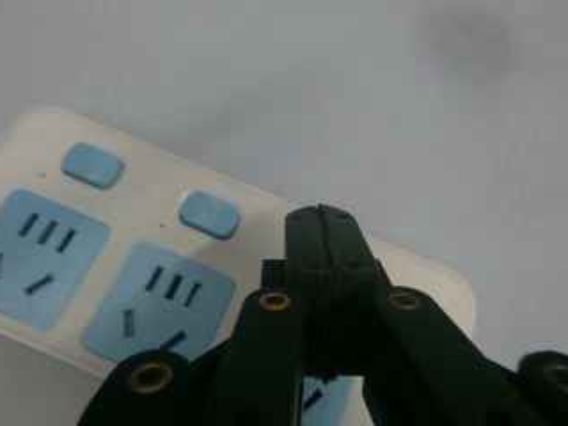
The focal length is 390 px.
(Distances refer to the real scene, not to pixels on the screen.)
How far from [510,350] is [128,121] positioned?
0.18m

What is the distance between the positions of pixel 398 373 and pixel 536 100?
0.20 metres

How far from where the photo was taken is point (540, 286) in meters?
0.16

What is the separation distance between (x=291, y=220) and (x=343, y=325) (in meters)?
0.04

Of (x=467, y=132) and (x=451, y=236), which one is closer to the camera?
(x=451, y=236)

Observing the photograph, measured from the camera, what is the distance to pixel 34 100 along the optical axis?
0.16 meters

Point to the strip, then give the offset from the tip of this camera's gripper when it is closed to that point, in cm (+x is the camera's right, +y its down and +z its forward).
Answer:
(80, 258), offset (-7.0, 0.7, 0.1)

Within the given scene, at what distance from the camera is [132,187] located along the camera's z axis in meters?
0.12

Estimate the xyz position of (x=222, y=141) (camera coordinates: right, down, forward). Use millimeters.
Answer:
(-27, -31, 167)

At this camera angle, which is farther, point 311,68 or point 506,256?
point 311,68

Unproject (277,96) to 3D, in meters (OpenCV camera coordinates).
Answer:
(-0.003, -0.054, 0.179)

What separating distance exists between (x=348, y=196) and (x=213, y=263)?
0.07 m

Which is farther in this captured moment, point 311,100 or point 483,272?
point 311,100

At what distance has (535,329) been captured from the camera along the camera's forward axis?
155 millimetres

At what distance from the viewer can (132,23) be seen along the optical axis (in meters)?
0.18

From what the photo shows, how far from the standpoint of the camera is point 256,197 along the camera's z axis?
0.13m

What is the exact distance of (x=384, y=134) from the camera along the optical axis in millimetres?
180

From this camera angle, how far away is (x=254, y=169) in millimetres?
164
